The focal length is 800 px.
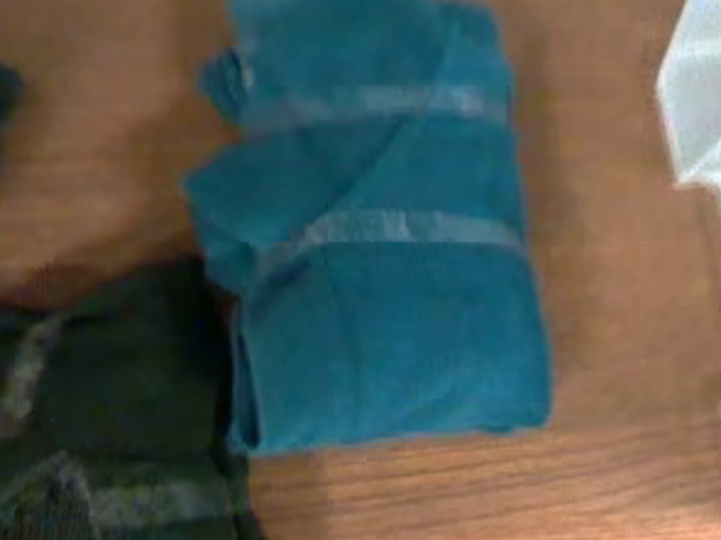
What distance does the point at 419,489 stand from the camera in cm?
34.7

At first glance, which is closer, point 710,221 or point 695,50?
point 695,50

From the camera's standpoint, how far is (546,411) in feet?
1.038

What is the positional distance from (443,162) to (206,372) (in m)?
0.127

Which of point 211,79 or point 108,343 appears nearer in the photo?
point 108,343

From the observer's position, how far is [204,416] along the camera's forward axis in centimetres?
32.8

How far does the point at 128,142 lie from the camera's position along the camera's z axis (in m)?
0.401

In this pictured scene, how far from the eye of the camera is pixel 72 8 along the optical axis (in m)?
0.423

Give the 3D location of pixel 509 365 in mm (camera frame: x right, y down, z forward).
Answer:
(58, 37, 306)

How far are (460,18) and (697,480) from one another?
0.231 metres

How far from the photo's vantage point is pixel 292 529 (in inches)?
13.71

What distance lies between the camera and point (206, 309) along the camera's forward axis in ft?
1.140

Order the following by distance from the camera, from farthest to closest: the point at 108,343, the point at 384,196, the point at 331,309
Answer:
the point at 108,343
the point at 384,196
the point at 331,309

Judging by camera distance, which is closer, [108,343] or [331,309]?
[331,309]

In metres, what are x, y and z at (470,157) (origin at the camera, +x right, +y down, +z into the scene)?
(0.046, -0.046, 0.323)

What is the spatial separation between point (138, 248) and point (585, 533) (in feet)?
0.781

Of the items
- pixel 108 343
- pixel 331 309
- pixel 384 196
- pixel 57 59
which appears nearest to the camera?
pixel 331 309

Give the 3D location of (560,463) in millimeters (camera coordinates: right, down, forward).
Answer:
(88, 84, 344)

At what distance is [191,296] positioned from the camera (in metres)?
0.345

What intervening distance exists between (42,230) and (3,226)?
0.018 meters

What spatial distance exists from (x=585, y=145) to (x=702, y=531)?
185 millimetres

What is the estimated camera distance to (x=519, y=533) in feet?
1.109

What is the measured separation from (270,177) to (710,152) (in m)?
0.188
